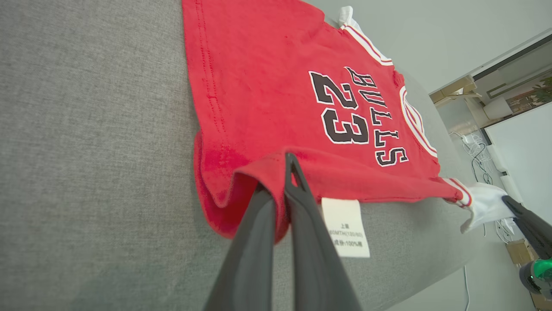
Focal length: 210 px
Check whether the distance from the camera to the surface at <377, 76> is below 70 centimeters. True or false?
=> true
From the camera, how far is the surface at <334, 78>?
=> 27.3 centimeters
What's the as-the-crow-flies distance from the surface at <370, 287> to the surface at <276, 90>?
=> 22.5 centimeters
